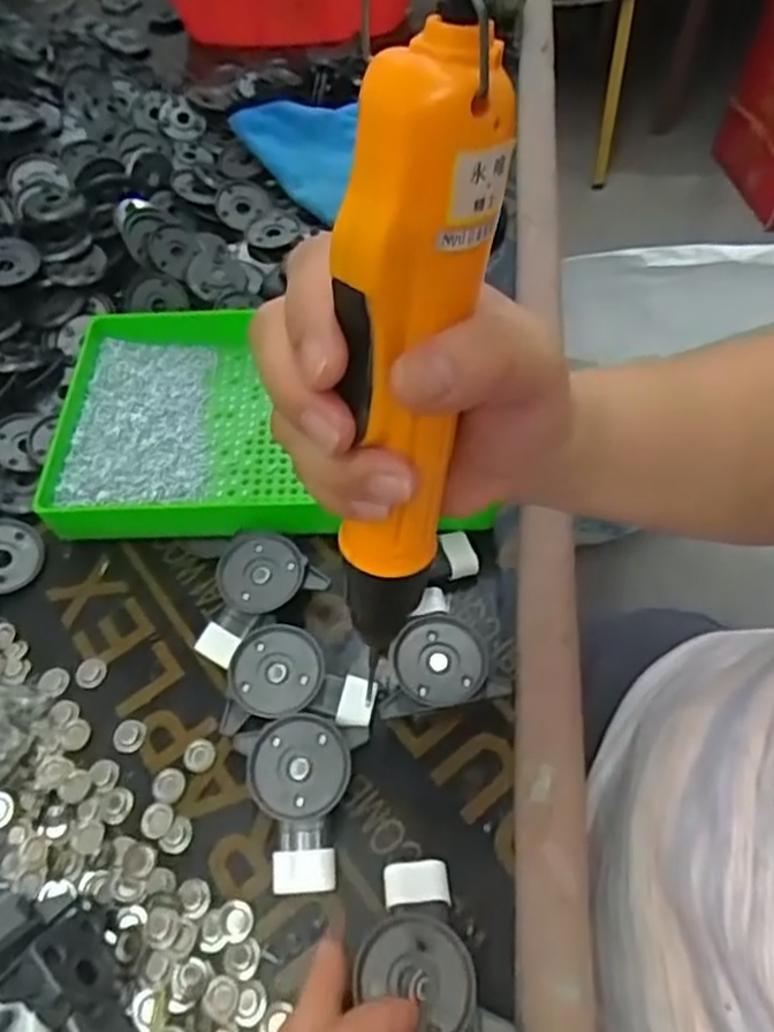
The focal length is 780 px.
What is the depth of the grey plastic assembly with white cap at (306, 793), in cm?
33.4
